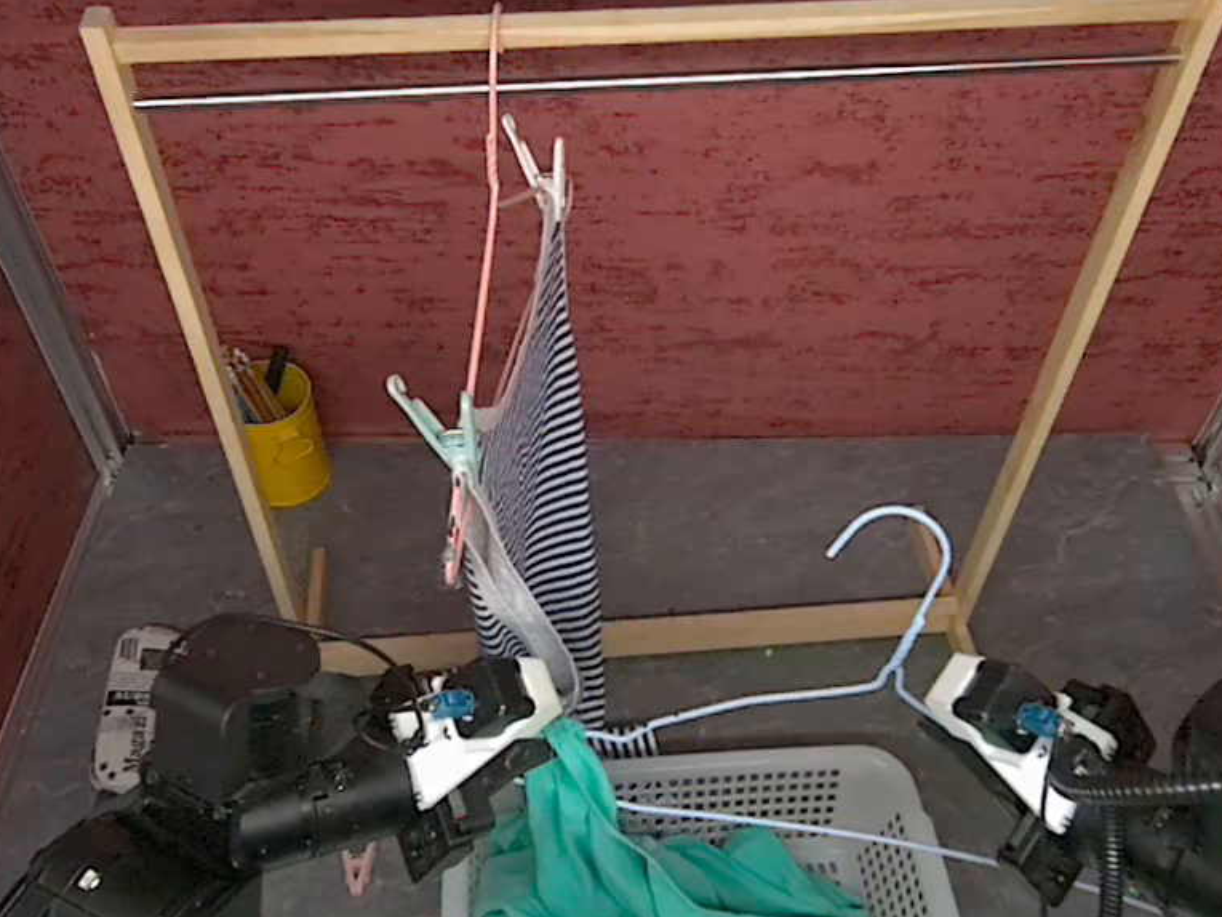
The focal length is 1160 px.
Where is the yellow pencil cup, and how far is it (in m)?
(293, 469), 1.123 m
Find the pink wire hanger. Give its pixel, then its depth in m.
(453, 562), 0.592 m
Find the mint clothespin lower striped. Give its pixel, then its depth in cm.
(459, 447), 60.7 cm
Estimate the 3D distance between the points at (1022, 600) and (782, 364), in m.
0.33
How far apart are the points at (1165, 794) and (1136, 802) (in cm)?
1.5
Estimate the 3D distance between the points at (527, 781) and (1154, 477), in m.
0.85
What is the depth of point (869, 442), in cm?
123.5
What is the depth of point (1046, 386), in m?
0.85
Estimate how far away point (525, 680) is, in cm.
55.0
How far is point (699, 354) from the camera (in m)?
1.17
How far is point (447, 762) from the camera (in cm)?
58.8
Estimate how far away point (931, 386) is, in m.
1.20
